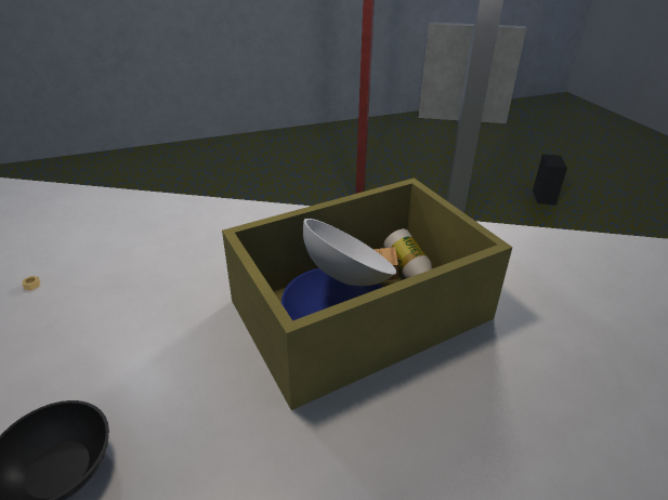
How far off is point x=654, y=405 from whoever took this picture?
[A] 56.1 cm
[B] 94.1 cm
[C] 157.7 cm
A
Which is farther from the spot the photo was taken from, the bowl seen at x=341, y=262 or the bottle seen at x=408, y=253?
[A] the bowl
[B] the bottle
B
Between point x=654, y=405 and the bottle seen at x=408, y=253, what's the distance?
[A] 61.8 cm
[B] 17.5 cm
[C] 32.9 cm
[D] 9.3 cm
C
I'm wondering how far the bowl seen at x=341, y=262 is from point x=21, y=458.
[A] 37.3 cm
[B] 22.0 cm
A
